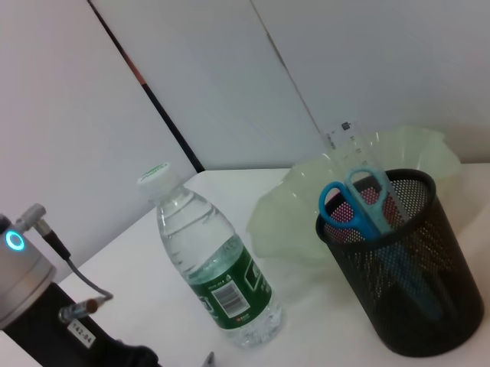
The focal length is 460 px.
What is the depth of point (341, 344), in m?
0.36
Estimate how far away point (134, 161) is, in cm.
91.5
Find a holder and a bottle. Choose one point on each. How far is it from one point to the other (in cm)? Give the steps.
Holder: at (413, 290), depth ~ 29.7 cm
Bottle: at (215, 267), depth ~ 37.7 cm
Difference across the image ~ 13.2 cm
Depth difference = 37.7 - 29.7 = 8.0 cm
Total distance = sqrt(difference across the image**2 + depth difference**2) = sqrt(13.2**2 + 8.0**2) = 15.4 cm
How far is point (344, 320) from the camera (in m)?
0.39
